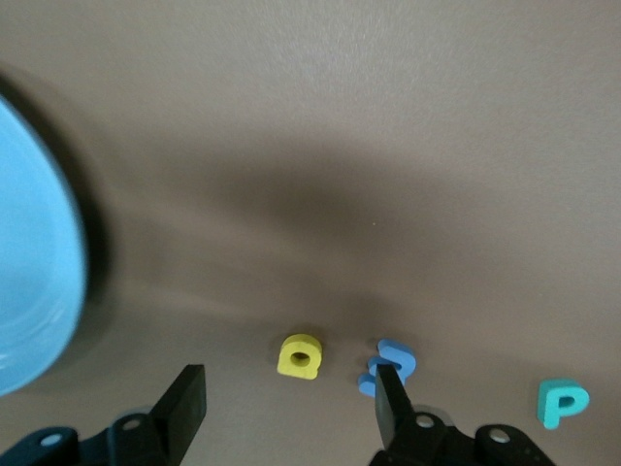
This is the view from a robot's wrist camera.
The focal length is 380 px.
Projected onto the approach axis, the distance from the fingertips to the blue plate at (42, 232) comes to 4 cm.
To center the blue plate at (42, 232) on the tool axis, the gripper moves 13 cm to the left and 6 cm up.
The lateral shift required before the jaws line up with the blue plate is 13 cm to the left.
